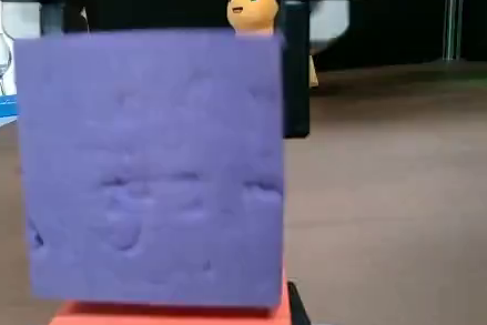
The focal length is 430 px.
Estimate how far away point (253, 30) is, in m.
0.825
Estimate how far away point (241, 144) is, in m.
0.093
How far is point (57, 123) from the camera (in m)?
0.093
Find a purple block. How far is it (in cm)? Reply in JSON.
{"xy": [150, 130], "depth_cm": 9.2}
